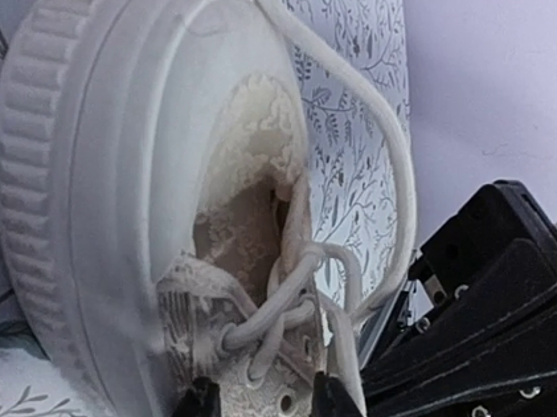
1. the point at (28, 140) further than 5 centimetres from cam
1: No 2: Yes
2
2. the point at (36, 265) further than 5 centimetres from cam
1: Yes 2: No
1
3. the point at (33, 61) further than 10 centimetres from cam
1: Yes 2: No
2
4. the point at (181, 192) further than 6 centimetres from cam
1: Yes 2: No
1
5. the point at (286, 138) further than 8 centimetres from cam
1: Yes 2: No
1
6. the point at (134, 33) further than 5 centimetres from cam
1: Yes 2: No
1
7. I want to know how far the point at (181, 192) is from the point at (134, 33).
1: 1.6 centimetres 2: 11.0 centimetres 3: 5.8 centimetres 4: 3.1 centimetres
4
